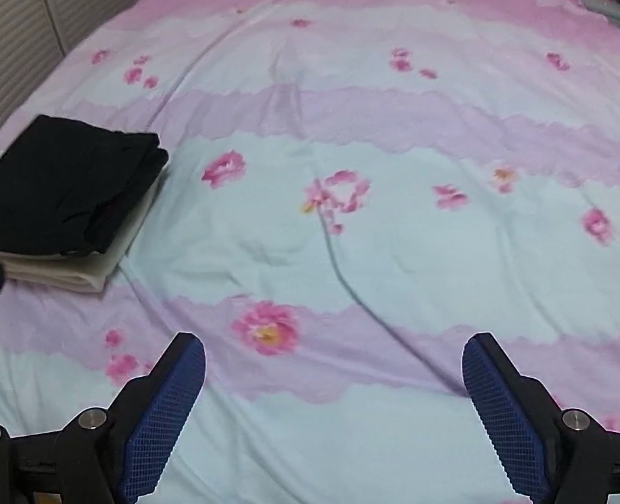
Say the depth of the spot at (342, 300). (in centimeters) 45.9 centimeters.
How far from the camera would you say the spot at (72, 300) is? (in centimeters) 50.3 centimeters.
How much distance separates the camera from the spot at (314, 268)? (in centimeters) 48.5 centimeters.
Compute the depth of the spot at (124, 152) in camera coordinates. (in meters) 0.540 meters.
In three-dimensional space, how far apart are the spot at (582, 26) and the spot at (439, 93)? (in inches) 28.1 inches.
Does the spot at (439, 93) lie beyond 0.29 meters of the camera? Yes.
